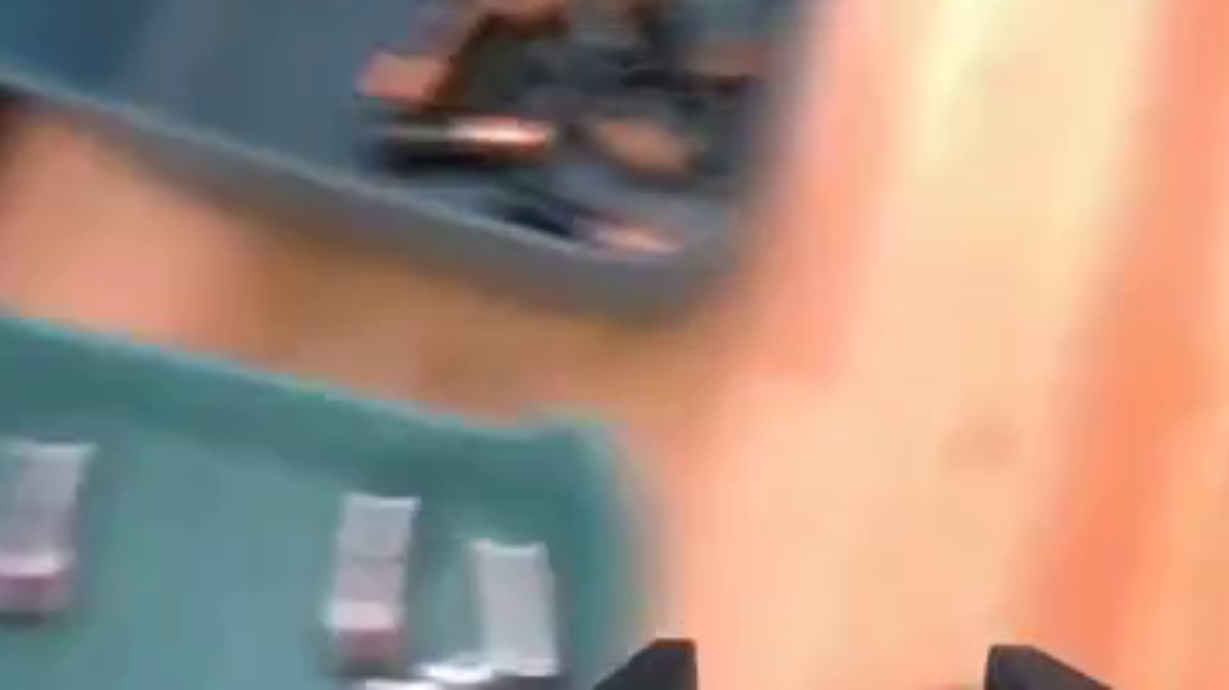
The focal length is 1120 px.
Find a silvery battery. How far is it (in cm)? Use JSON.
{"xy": [36, 467], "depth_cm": 29.8}
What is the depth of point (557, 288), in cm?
30.2
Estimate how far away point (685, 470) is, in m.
0.314
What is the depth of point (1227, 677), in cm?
31.0
